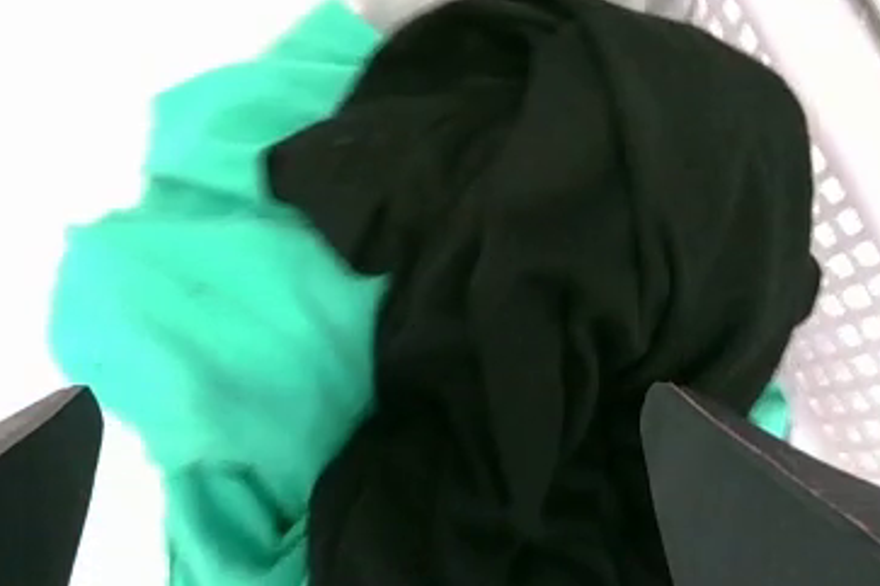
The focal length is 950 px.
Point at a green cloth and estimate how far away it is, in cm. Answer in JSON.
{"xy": [214, 323], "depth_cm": 25.5}
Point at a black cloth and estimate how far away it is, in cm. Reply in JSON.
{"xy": [570, 175], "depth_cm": 21.6}
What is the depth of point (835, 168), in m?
0.266
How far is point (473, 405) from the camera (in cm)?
23.6
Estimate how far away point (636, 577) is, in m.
0.235
